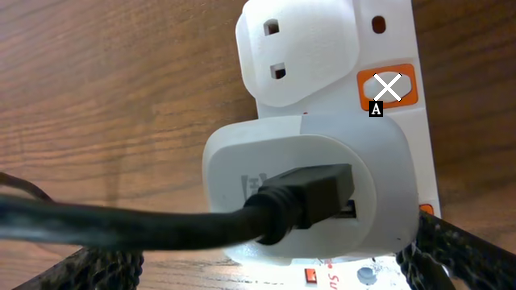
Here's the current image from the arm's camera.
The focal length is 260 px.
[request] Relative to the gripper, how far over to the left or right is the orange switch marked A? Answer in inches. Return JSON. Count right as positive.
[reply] {"right_in": 1.9}
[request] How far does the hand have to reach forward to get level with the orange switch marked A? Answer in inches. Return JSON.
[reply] {"answer_in": 1.0}
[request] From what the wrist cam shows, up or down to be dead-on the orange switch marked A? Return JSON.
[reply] {"answer": "up"}
